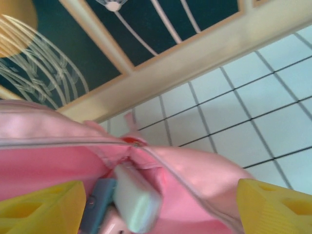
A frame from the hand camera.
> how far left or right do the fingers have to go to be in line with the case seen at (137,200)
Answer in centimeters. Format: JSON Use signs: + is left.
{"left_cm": 3.2}
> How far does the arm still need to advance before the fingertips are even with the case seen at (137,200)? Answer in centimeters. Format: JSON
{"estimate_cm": 14.7}
